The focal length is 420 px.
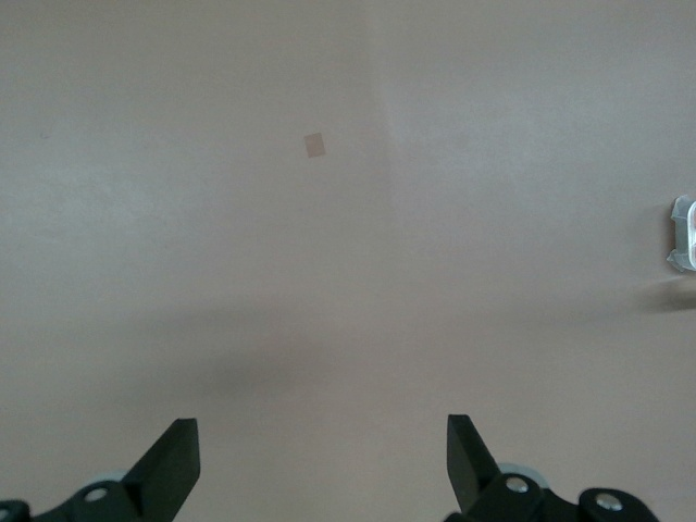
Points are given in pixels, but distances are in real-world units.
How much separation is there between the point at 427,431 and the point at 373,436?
0.080m

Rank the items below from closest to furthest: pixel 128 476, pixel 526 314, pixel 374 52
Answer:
pixel 128 476 → pixel 374 52 → pixel 526 314

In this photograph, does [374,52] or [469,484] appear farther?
[374,52]

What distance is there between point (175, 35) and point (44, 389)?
0.543 meters

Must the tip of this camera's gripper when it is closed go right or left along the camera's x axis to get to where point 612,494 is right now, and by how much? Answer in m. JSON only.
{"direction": "right", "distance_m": 0.071}

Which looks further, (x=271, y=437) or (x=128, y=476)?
(x=271, y=437)

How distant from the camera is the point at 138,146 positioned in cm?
57.6

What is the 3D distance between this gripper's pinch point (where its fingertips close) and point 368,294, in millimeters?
431

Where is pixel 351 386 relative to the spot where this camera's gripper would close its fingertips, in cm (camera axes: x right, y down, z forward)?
(1.1, 11.3, 44.5)

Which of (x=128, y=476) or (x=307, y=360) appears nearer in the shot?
(x=128, y=476)

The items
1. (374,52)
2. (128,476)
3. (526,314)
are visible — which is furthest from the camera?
(526,314)

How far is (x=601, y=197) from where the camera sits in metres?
0.572

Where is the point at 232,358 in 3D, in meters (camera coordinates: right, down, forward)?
(-0.172, 0.134, 0.608)

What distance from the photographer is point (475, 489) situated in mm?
120

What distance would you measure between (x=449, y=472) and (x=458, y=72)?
53.2 centimetres

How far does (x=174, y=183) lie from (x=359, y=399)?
40.2 centimetres

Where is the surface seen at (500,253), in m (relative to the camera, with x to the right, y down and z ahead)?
(0.207, -0.016, 0.584)

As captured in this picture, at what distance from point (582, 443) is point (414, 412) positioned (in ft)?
0.821

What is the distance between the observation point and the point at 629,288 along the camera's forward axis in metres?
0.585

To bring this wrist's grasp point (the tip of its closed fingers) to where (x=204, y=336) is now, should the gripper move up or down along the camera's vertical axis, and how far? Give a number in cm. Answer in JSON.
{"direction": "down", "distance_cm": 4.0}

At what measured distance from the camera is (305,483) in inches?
24.74

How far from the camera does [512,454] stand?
0.616 m

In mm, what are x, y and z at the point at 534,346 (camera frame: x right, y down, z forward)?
(261, 115, 597)

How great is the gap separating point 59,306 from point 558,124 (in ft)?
2.442

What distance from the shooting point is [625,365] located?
0.598 metres

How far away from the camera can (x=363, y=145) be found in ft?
1.871

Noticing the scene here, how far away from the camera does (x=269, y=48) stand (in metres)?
0.558
